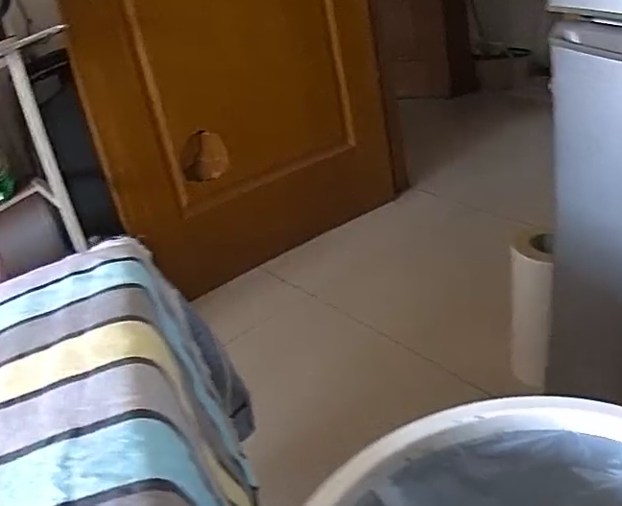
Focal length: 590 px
The spot at x=407, y=59 appears at a camera distance of 2.86 metres.
In this image, the depth of the spot at x=247, y=306 is roughly 1.36 metres.
Checking the spot at x=102, y=162 against the spot at x=533, y=380, the one with less depth is the spot at x=533, y=380.
The distance from the camera to the spot at x=615, y=349 comes out to 0.60 metres.
The z-distance from the camera to the spot at x=460, y=300 is 1.23 metres.
